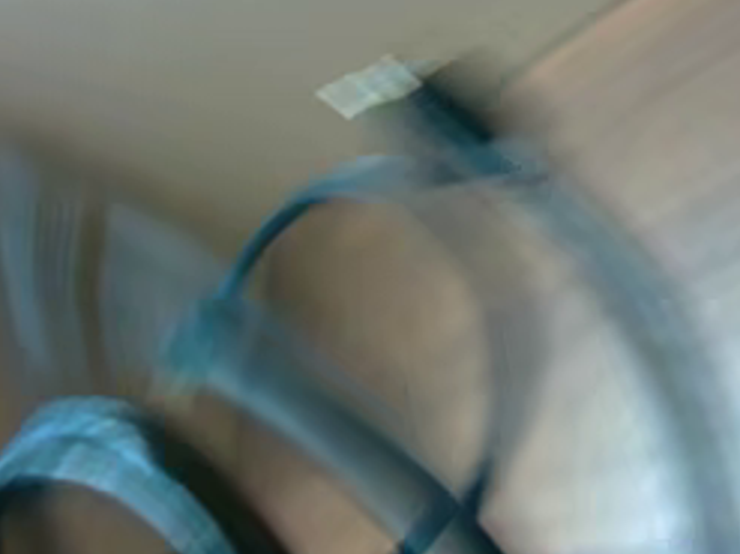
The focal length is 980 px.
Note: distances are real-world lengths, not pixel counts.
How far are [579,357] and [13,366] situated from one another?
514mm

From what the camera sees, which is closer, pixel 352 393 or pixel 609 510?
pixel 609 510

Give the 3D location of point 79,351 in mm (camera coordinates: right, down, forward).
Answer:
(-242, 65, 916)

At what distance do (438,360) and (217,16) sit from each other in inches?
11.99

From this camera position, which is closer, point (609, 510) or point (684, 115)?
point (609, 510)

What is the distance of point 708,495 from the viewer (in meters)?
0.467

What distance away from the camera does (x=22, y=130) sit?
93.3cm

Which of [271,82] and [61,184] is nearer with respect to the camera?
[271,82]

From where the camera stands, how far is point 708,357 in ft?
1.630

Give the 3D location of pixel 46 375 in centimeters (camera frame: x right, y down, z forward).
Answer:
(-26.3, 8.3, 89.7)

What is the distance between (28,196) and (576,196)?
0.529 metres

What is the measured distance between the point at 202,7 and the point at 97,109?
181 millimetres

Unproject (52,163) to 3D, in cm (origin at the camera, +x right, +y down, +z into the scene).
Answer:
(-28.0, -10.5, 96.9)

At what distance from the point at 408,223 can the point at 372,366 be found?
0.125m

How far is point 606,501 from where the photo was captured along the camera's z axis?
530 millimetres

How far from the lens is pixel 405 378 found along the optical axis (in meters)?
0.753

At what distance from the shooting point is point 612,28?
0.676 meters

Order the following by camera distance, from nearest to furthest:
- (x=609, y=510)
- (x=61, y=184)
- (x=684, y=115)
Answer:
(x=609, y=510), (x=684, y=115), (x=61, y=184)

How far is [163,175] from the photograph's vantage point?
0.977 m

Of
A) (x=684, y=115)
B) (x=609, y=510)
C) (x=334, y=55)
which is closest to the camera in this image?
(x=609, y=510)

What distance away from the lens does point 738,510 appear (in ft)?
1.475

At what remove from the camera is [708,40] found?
58.1 centimetres

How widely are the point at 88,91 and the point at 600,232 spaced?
46.9cm
